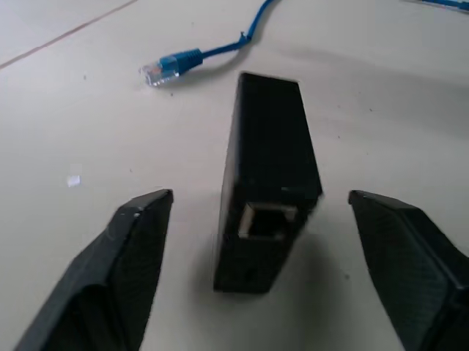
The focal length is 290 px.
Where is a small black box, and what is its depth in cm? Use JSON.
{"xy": [267, 183], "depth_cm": 7.5}
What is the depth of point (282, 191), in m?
0.074
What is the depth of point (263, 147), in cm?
8.4
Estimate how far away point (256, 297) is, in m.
0.104
